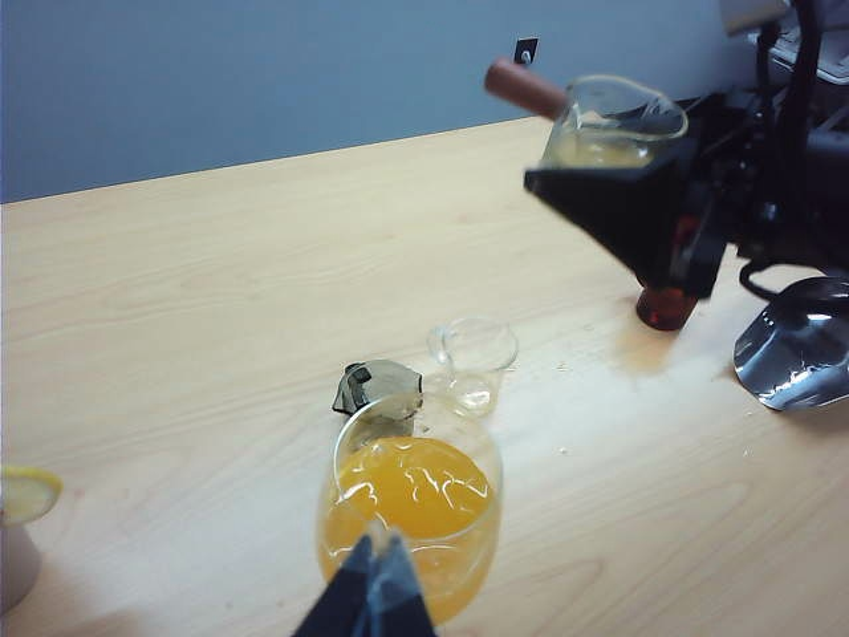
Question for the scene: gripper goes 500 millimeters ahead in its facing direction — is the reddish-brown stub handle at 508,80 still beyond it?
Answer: No
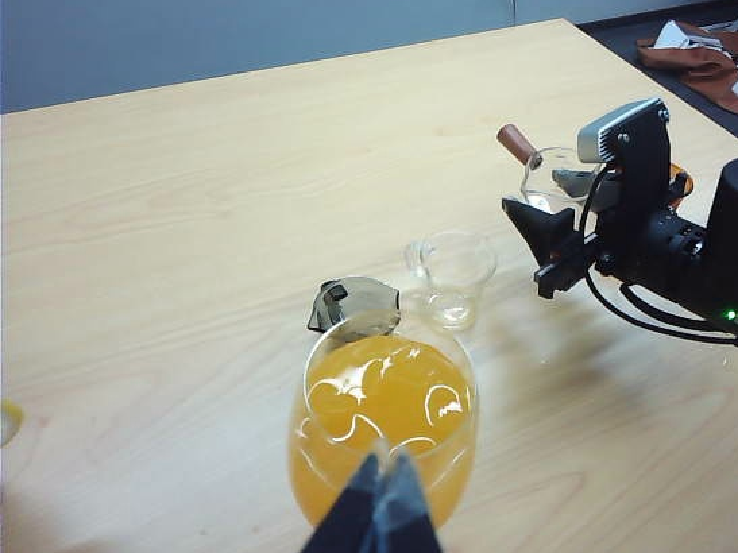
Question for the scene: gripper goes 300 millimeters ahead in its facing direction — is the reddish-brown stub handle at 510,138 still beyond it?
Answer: Yes
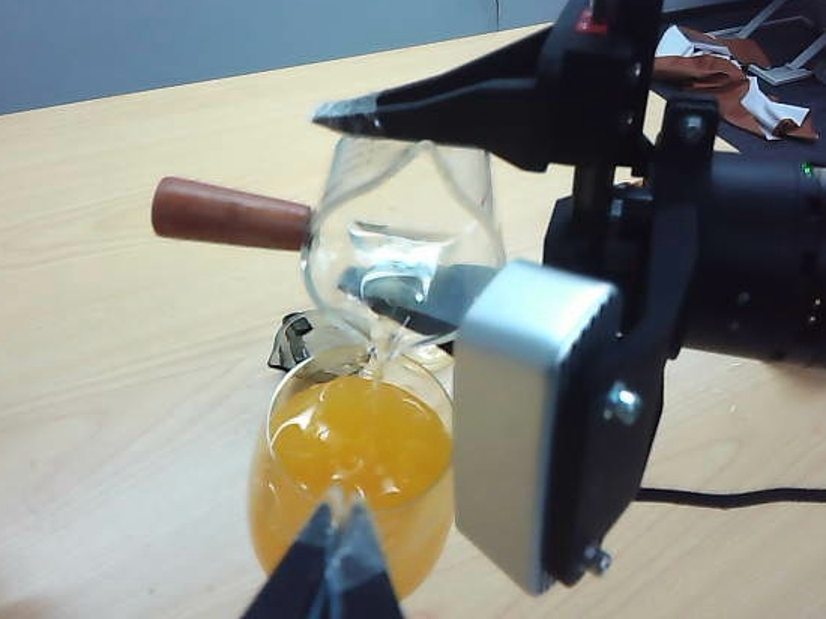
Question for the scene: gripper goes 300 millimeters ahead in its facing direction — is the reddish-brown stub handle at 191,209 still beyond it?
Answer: No
